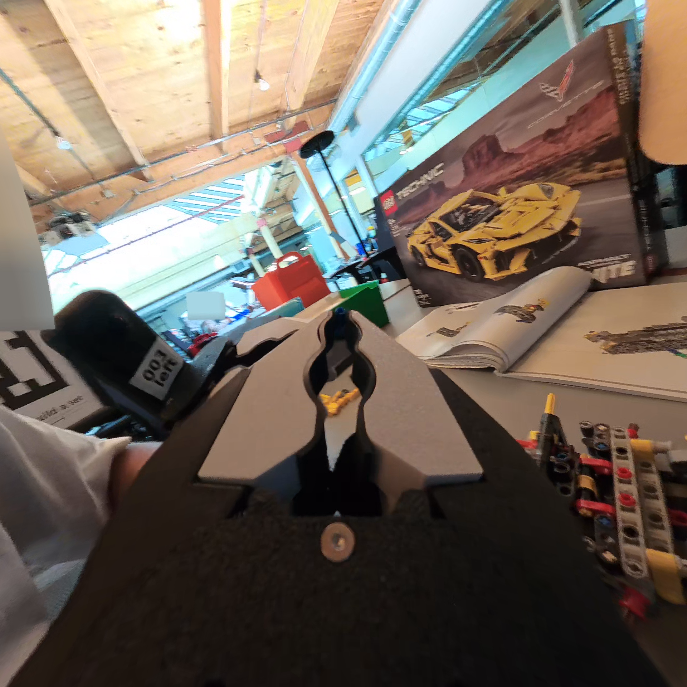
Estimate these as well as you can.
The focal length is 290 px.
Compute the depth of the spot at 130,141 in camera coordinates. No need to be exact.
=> 138 inches.
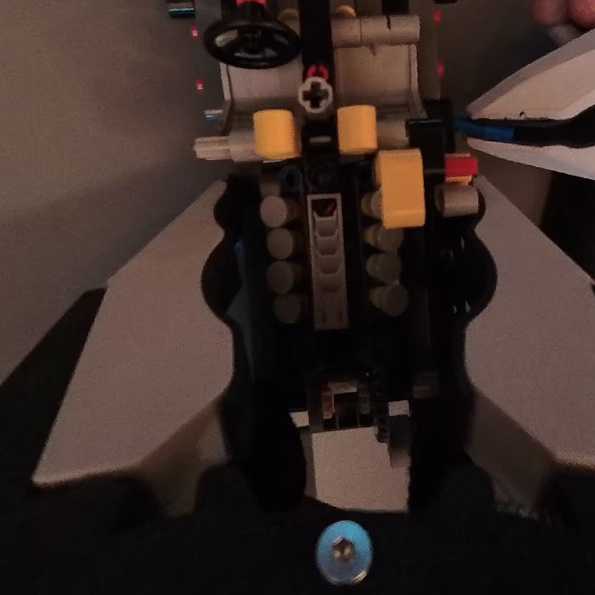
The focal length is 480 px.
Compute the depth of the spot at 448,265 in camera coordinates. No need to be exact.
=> 5 inches.
